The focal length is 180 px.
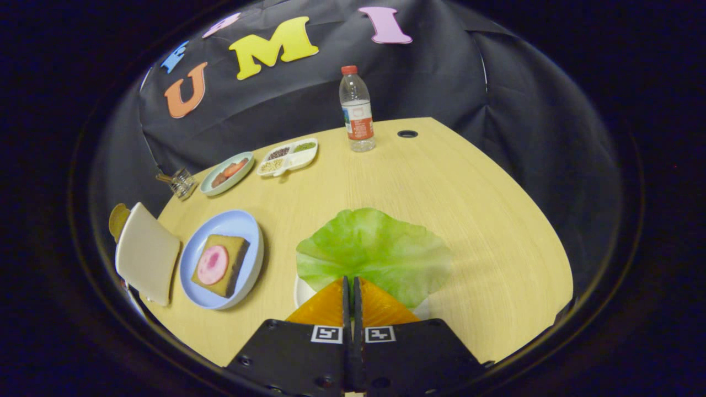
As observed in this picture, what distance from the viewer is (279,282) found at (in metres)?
0.189

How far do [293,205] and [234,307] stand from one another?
22.4 cm

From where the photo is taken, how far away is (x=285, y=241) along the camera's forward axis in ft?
0.784

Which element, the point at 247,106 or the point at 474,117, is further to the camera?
the point at 474,117

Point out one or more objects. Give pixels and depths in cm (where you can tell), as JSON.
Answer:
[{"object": "white tray", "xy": [302, 293], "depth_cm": 16.2}, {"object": "small glass", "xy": [179, 183]}, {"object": "clear water bottle", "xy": [357, 110]}, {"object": "toaster", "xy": [146, 253]}, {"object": "light blue plate", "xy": [242, 226], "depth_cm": 25.4}, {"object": "big green lettuce leaf", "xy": [375, 250]}]

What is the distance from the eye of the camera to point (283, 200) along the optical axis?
31.1 centimetres

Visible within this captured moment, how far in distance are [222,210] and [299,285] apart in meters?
0.320

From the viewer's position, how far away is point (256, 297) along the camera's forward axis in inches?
6.75

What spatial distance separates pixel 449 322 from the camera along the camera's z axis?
4.64 inches

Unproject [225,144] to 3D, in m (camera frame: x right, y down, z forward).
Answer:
(-0.625, -0.313, 0.614)

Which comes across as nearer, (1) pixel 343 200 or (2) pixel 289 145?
(1) pixel 343 200

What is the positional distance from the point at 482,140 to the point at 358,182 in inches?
28.37

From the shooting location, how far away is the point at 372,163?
1.158 feet

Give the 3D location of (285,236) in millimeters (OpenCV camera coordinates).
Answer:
(-108, 59, 246)

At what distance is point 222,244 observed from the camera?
0.210 metres

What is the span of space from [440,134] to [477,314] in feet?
1.577

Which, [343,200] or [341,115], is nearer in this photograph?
[343,200]

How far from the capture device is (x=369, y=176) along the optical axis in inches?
12.67
